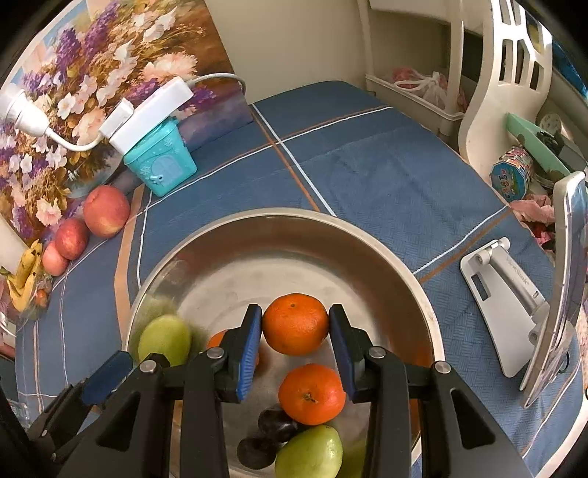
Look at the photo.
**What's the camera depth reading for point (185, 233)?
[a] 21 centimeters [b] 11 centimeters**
a

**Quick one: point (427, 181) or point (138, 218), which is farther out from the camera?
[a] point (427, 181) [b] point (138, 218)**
b

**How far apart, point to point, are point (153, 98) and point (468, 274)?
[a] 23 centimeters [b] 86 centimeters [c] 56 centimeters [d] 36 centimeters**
d

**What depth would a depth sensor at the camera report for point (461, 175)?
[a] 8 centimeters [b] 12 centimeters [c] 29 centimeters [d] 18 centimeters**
d

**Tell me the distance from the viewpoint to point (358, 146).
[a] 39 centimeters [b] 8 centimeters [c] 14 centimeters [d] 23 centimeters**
d

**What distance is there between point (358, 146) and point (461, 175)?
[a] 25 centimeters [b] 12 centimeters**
b

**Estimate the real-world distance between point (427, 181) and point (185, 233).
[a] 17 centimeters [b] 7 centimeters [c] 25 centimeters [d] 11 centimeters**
c

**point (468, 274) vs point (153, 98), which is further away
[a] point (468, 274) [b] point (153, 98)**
b

